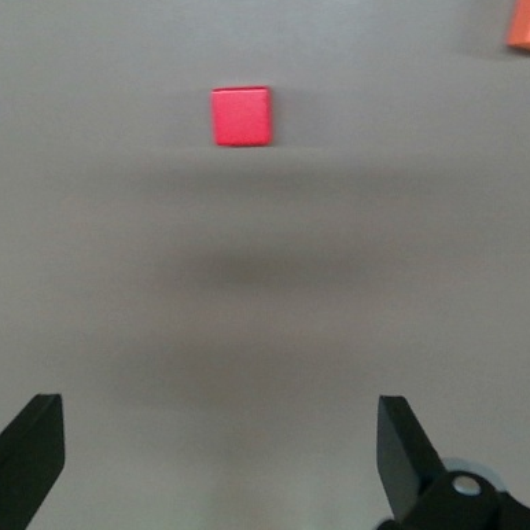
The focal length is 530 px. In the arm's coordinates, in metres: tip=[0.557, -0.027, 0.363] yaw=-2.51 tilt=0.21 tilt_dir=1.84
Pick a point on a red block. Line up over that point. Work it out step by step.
Red block: at (240, 117)
Going straight down, the gripper lands at: (272, 165)
Gap right in the image ≈ -0.024 m
Gap up in the image ≈ 0.051 m
Image right, in the arm's axes = (cos(yaw), sin(yaw)) = (cos(-2.51), sin(-2.51)) = (-0.807, -0.590)
Image up, in the arm's axes = (-sin(yaw), cos(yaw)) = (0.590, -0.807)
Move = gap right × image right + gap up × image up = -0.024 × (-0.807, -0.590) + 0.051 × (0.590, -0.807) = (0.049, -0.027) m
New position = tip + move = (0.557, -0.027) + (0.049, -0.027) = (0.606, -0.054) m
Distance to move = √(0.049² + (-0.027)²) = 0.056 m
Lined up to begin with (within 0.02 m)? 0.056 ≥ 0.02, so no
